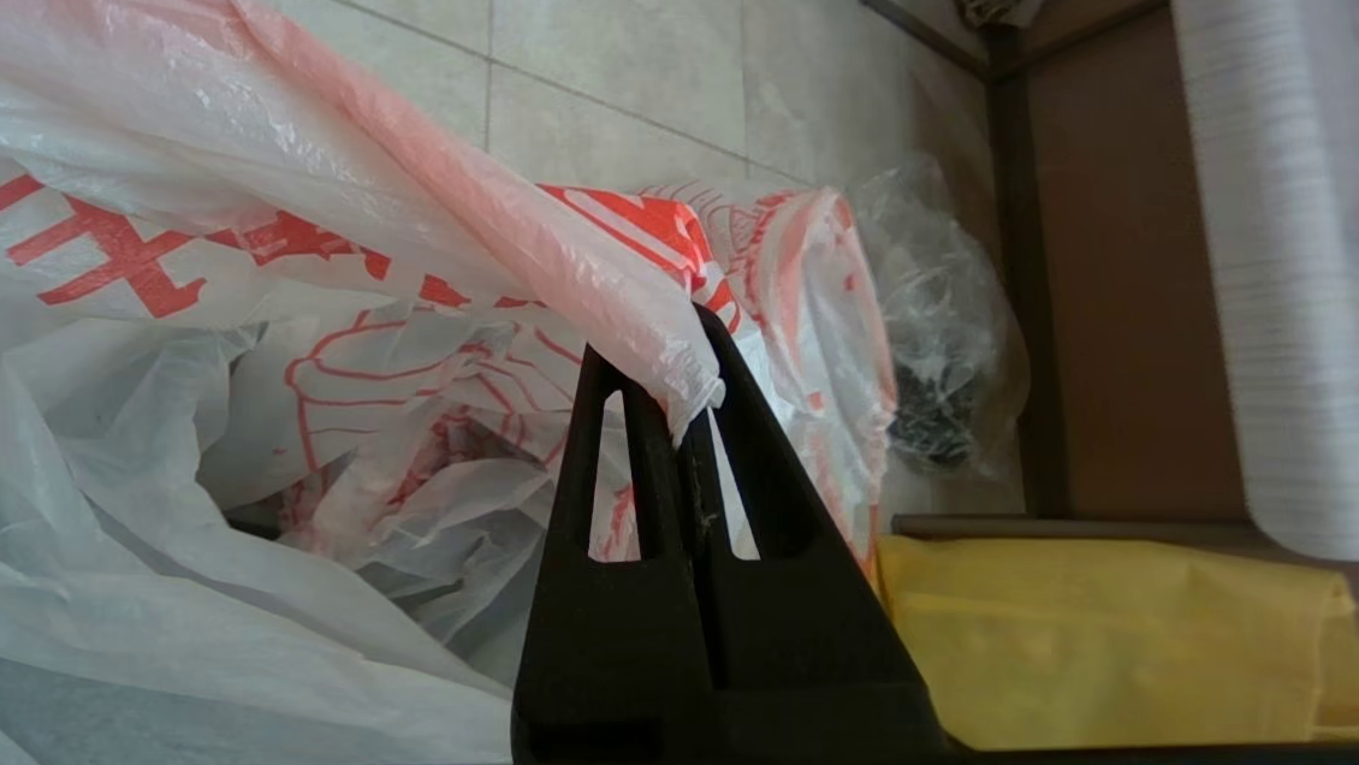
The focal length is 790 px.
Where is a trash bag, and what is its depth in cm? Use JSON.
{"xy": [955, 338], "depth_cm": 81.9}
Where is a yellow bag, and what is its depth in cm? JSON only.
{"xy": [1089, 641], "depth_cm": 66.5}
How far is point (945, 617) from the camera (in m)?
0.74
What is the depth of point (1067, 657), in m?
0.68
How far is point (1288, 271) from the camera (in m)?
0.57
